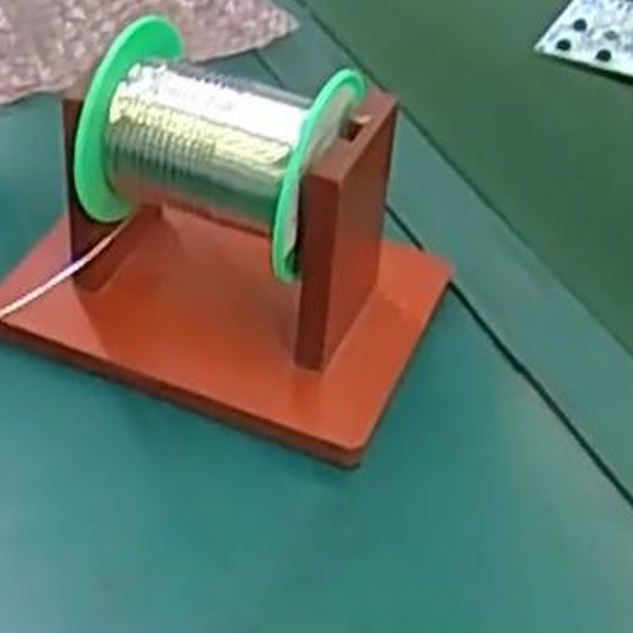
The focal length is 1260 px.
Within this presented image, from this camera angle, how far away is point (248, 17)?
1.927ft

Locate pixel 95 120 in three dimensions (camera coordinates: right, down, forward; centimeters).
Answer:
(-6.9, -6.1, 39.0)

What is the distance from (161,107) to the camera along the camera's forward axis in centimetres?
39.3

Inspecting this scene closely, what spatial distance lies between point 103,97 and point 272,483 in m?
0.131

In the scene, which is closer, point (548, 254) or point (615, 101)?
point (548, 254)

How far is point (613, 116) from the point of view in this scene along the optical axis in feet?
1.892

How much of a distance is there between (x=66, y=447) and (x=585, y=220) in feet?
0.746

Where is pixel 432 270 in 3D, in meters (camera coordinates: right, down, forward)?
(0.042, -0.016, 0.454)

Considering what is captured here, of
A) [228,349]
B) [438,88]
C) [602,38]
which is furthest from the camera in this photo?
[602,38]

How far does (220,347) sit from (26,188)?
0.135 metres

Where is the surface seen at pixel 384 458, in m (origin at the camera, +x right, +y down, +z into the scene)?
(0.021, 0.044, 0.402)

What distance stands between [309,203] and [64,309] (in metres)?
0.100

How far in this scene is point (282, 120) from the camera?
0.388 m

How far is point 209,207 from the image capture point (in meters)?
0.399

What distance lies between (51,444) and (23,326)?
0.134 feet

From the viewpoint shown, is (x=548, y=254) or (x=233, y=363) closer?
(x=233, y=363)

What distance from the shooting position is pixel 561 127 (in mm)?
564

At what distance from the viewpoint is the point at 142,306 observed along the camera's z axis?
43.9 cm

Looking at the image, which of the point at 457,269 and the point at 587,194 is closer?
the point at 457,269

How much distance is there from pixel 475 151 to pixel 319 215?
0.564 ft

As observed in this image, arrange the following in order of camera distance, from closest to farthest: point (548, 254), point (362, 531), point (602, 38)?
point (362, 531) → point (548, 254) → point (602, 38)

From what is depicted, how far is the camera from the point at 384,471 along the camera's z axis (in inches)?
15.75

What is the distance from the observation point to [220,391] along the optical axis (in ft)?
1.358
